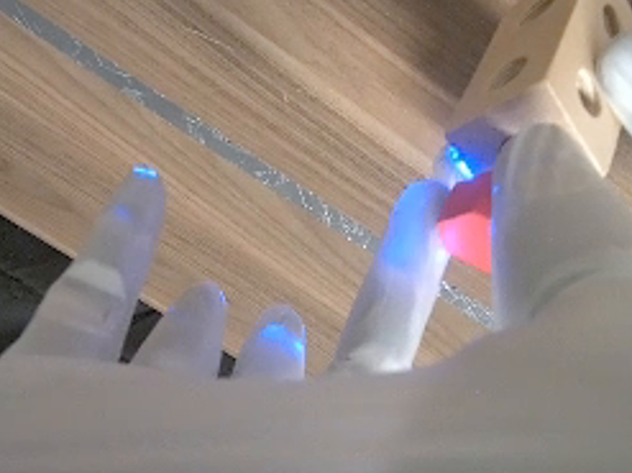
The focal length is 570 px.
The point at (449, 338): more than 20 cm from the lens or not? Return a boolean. True
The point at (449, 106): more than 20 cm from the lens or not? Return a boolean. True
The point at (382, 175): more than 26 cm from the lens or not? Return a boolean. True
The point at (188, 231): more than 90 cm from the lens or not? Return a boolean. False
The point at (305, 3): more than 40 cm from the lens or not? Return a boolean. False
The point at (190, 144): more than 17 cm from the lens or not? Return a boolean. True
